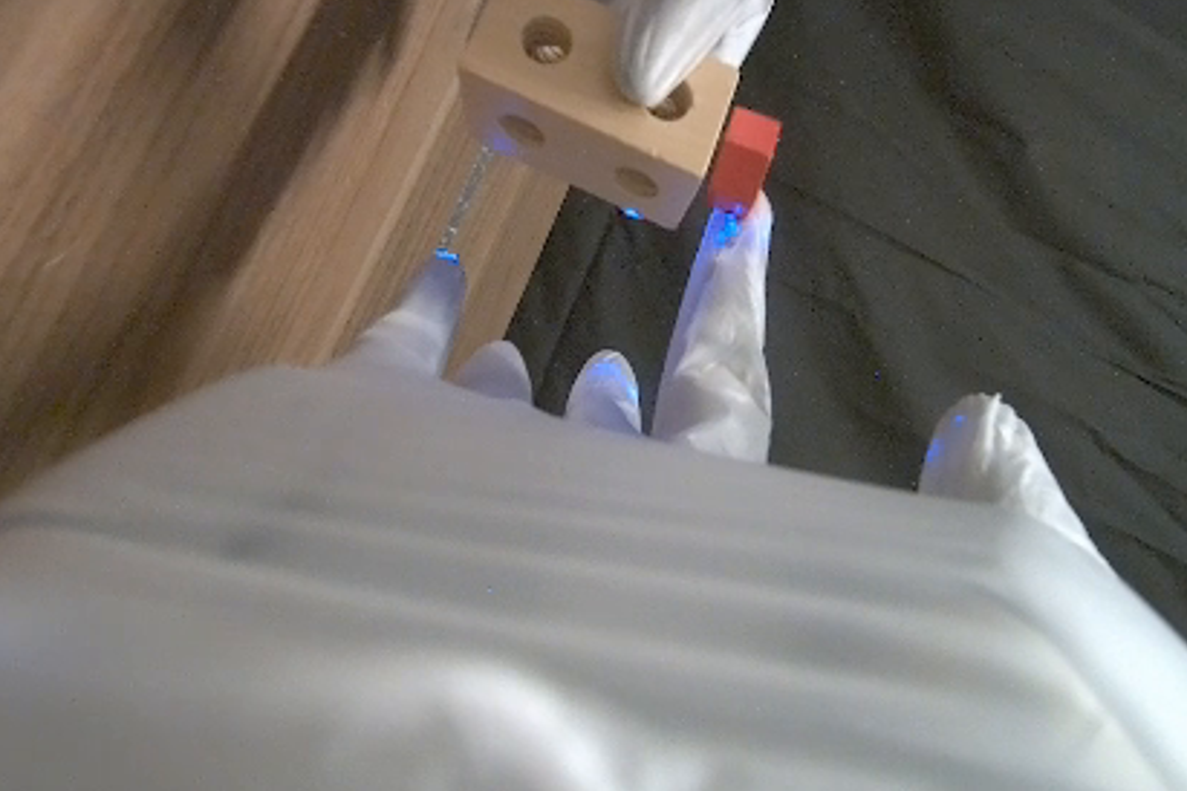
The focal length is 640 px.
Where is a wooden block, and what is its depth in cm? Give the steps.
Pixel: (553, 116)
Endpoints: (471, 41), (711, 155)
Size in the image = √((711 − 471)² + (155 − 41)²) = 266 px
Physical size ≈ 5.5 cm
Distance = focal length × physical size / size in the image = 640 × 5.5 / 266 = 13.2 cm
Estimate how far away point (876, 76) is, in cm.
72.5
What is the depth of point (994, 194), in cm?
71.2
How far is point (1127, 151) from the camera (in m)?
0.74
